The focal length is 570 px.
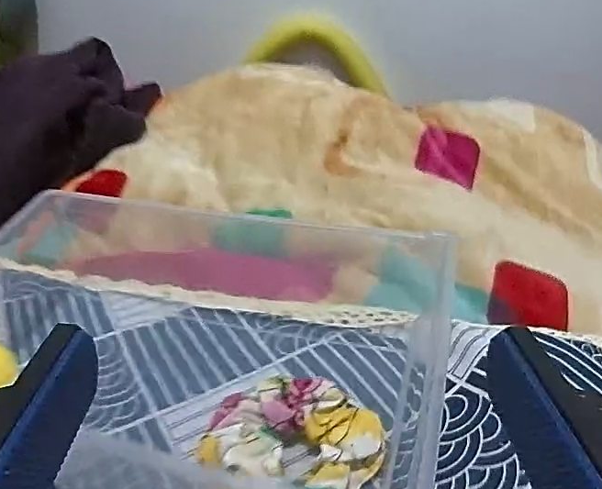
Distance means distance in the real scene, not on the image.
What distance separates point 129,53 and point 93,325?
148.9cm

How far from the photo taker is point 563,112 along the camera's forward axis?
1.445 metres

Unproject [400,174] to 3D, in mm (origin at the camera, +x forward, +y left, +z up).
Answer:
(688, -123, 85)

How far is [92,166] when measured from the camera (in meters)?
0.747

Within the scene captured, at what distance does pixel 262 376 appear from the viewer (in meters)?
0.308

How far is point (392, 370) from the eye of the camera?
31.0 cm

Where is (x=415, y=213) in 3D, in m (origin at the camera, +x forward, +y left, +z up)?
(0.628, -0.128, 0.034)

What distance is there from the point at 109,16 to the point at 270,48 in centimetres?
53.2

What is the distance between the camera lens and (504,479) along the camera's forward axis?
0.238 m

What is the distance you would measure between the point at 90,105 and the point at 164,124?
0.114 m

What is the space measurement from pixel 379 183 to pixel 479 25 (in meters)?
0.940

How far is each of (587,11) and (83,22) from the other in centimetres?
149.0

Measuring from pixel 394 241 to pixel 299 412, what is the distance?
3.98 inches

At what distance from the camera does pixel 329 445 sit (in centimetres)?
24.9

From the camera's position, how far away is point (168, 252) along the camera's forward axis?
13.37 inches

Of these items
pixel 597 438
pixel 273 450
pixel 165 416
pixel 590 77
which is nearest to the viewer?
pixel 597 438

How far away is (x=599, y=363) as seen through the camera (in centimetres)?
29.3

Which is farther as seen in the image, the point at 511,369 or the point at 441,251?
the point at 441,251

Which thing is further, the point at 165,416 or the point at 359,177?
the point at 359,177

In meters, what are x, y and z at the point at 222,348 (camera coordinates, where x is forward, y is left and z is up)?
(0.328, 0.046, -0.061)

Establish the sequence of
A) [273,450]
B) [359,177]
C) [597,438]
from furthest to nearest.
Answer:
1. [359,177]
2. [273,450]
3. [597,438]

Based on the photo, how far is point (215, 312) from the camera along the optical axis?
355mm
